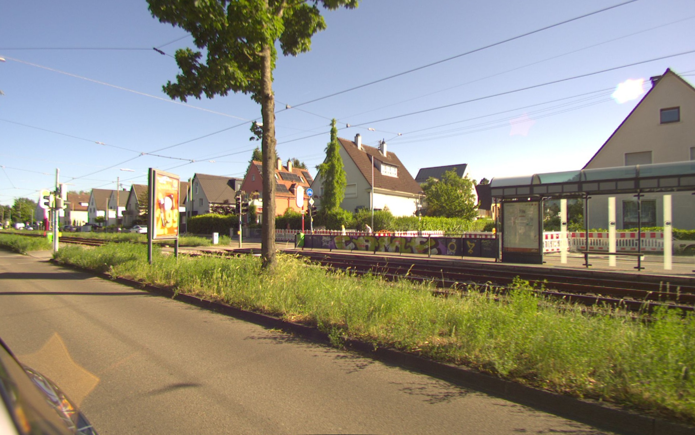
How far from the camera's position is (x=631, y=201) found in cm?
2356

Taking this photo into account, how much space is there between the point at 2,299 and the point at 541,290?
12247 mm

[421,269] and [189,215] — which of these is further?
[189,215]

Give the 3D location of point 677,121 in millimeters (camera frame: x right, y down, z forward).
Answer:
(23384, -6395, 25151)

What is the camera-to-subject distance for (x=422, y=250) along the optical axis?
1531cm

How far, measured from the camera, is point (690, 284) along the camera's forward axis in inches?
337

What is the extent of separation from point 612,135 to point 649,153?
2314 millimetres

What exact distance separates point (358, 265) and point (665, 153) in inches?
859

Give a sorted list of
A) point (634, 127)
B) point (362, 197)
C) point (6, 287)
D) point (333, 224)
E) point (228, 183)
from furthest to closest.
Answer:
point (228, 183)
point (362, 197)
point (333, 224)
point (634, 127)
point (6, 287)

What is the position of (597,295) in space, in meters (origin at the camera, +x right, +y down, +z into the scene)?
(5.72, 1.72, 8.09)

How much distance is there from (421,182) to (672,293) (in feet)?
165

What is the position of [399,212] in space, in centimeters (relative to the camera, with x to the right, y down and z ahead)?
(665, -42, 4160)

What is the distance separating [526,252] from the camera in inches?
496

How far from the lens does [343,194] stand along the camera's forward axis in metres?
33.6

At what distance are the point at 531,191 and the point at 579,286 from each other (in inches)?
124

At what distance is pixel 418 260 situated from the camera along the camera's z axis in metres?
15.3

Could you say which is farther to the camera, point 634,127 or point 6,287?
point 634,127

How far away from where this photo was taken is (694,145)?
21.7 m

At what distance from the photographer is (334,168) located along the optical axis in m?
32.7

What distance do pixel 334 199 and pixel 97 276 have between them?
22.8 meters

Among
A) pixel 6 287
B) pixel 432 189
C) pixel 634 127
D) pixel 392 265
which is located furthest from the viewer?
pixel 432 189

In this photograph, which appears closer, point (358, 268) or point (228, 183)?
point (358, 268)

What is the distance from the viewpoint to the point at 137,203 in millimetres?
79458
